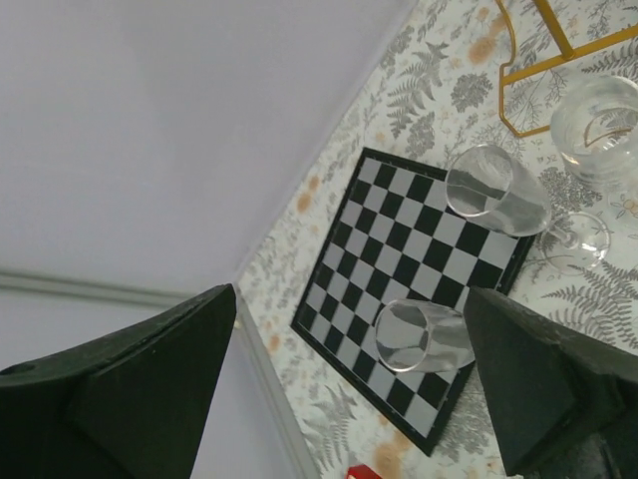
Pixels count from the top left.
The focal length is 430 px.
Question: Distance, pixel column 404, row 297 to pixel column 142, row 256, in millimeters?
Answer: roughly 503 mm

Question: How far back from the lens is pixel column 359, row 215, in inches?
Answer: roughly 26 in

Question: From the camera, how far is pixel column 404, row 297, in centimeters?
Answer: roughly 55 cm

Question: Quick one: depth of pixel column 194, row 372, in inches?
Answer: roughly 5 in

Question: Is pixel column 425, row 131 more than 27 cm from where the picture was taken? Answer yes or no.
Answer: yes

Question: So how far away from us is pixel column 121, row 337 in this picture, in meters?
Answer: roughly 0.10 m

